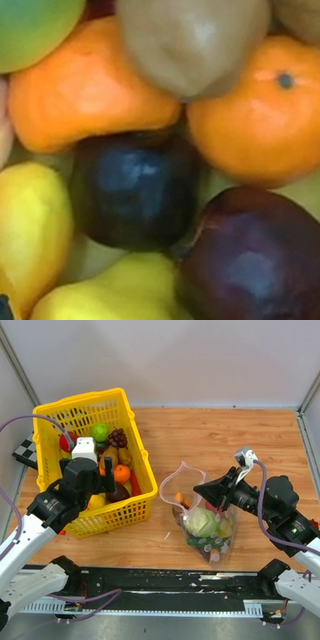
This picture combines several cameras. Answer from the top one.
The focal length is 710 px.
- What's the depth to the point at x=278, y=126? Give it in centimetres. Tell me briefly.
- In camera coordinates, the point at x=278, y=126 has a depth of 31.3cm.
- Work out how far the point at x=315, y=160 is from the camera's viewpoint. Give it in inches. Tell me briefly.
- The point at x=315, y=160 sits 12.9in from the camera.
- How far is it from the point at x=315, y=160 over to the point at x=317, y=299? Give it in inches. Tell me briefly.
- Going straight from the point at x=315, y=160 to the point at x=317, y=299 covers 2.6in.
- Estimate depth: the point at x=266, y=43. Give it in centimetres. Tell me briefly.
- The camera is separated from the point at x=266, y=43 by 32.2cm.
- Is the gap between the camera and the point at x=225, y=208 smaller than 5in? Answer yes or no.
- no
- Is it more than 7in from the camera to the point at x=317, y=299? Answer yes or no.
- yes
